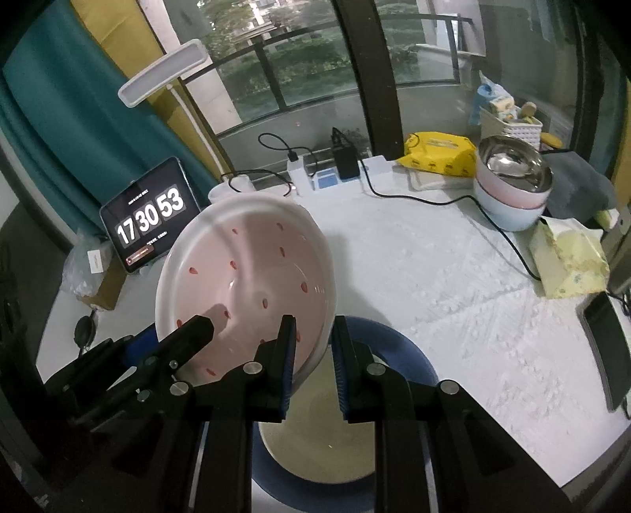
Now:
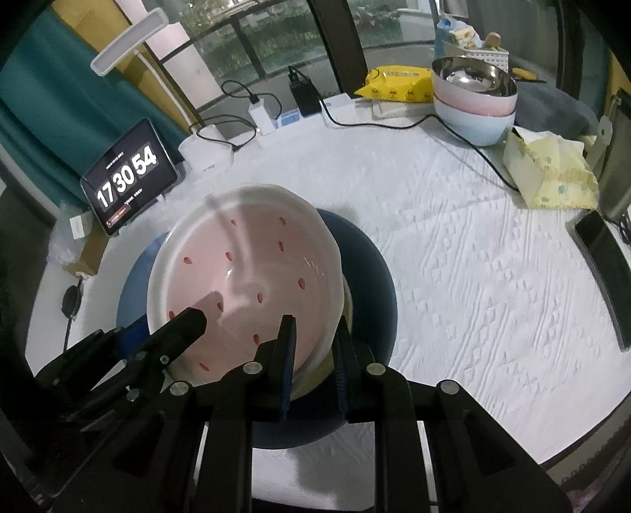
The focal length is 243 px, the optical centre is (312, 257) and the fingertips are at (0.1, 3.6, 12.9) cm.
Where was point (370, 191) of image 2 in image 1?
[410, 278]
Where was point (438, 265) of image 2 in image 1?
[466, 355]
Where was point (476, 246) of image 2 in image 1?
[499, 336]
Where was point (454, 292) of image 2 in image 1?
[477, 378]
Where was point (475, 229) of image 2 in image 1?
[500, 320]
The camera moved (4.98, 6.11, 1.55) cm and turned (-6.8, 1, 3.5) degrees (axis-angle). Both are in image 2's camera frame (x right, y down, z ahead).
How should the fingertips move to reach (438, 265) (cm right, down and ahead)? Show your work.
In image 1: (466, 355)
Lens distortion: too large to triangulate
Estimated depth: about 20.1 cm
Right of the camera: about 11.5 cm
Down from the camera: about 0.7 cm
Offset = (right, down, depth) - fingertips = (11.5, 0.7, 20.1) - (0.1, 3.6, 12.9) = (11.4, -2.9, 7.2) cm
Between the fingers? no
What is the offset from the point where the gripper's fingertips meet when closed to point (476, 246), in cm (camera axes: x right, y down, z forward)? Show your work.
In image 1: (499, 336)
Lens distortion: too large to triangulate
Estimated depth: about 19.4 cm
Right of the camera: about 15.7 cm
Down from the camera: about -1.1 cm
Offset = (right, down, depth) - fingertips = (15.7, -1.1, 19.4) - (0.1, 3.6, 12.9) = (15.6, -4.7, 6.5) cm
Between the fingers? no
